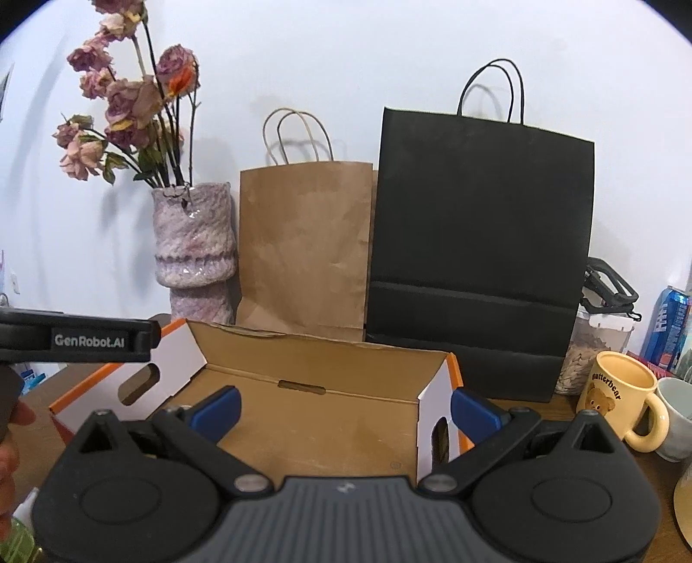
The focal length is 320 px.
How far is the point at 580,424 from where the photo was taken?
0.231 feet

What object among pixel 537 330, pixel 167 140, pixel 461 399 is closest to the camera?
pixel 461 399

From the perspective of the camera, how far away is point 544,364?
0.336m

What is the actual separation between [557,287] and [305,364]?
11.96 inches

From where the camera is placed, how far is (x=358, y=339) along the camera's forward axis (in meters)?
0.424

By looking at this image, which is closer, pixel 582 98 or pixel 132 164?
pixel 582 98

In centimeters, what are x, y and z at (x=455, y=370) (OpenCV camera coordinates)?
(10.1, 5.4, 28.8)

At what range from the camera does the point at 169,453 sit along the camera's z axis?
0.071m

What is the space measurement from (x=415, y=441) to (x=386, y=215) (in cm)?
23.7

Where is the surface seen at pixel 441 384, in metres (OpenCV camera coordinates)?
(0.093, 0.071, 0.306)

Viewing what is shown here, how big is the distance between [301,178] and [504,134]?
0.260 metres

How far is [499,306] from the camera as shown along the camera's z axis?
33.4 cm

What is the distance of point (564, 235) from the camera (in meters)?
0.288

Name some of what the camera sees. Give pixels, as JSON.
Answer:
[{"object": "yellow mug", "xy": [619, 399]}]

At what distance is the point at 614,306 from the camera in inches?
11.56

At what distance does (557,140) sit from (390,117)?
191 millimetres

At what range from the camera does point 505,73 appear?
0.991ft

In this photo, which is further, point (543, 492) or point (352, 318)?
point (352, 318)
